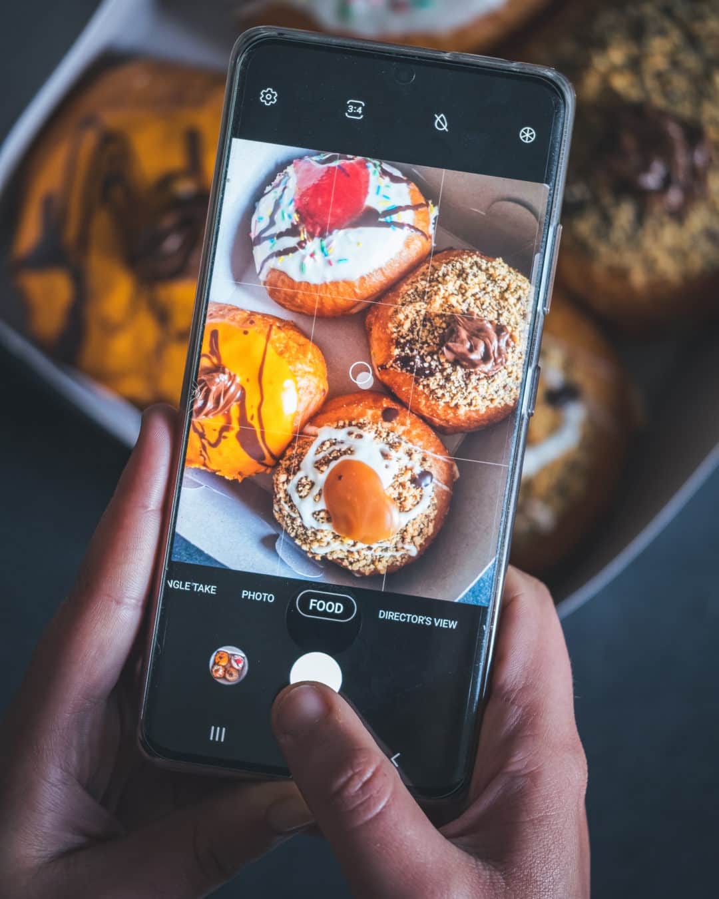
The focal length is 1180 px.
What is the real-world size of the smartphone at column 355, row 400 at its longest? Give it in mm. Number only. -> 160
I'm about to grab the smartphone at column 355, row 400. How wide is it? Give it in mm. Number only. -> 75
